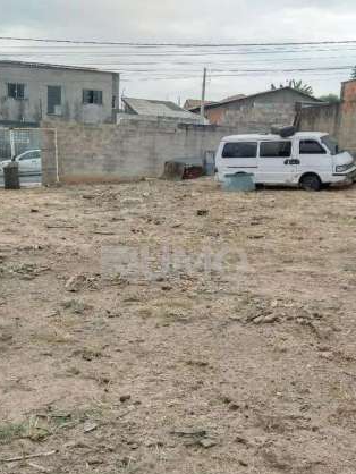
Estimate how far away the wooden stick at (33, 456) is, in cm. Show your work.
Opposite edges: (4, 461), (57, 452)
Actual size: about 26.1 cm
Size in pixels = sqrt((57 - 4)^2 + (461 - 452)^2) = 54 px
Focal length: about 570 px
Depth = focal length * actual size / size in pixels = 570 * 26.1 / 54 = 275.5 cm
